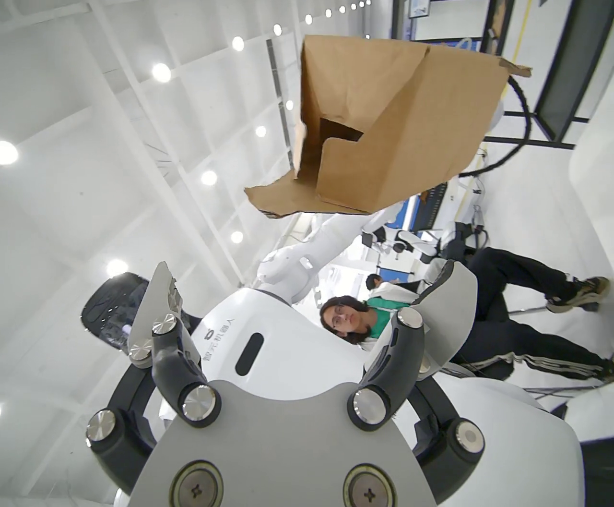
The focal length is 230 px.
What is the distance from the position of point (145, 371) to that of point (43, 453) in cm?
472.4

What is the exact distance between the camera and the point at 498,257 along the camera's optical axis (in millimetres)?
837

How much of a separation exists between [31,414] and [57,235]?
218.5cm

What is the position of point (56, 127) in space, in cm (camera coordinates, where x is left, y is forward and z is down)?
(246.0, 236.0, -136.1)

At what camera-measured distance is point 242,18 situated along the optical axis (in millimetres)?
3504

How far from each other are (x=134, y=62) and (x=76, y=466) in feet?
17.916

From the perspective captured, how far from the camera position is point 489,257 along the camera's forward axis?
85.9cm

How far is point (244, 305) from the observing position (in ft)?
1.400

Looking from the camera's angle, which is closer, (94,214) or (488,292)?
(488,292)

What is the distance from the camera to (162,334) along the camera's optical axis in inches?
3.16

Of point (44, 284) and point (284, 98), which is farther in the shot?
point (284, 98)

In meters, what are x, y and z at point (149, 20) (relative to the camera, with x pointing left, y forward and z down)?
(1.714, 2.702, -2.971)

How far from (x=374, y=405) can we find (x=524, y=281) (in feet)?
3.765

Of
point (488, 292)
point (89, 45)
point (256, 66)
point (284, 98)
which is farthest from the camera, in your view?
point (284, 98)

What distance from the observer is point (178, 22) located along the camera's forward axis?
2.934 metres

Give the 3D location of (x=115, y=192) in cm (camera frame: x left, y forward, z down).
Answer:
(216.2, 292.1, -77.3)

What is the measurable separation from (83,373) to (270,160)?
4.501 m

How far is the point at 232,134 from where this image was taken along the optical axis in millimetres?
3907

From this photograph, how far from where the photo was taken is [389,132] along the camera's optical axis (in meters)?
0.113

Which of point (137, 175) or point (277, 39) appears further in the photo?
point (277, 39)

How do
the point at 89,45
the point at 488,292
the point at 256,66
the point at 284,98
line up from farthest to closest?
1. the point at 284,98
2. the point at 256,66
3. the point at 89,45
4. the point at 488,292

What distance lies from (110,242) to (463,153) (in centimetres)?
368.3

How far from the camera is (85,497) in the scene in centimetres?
287.3
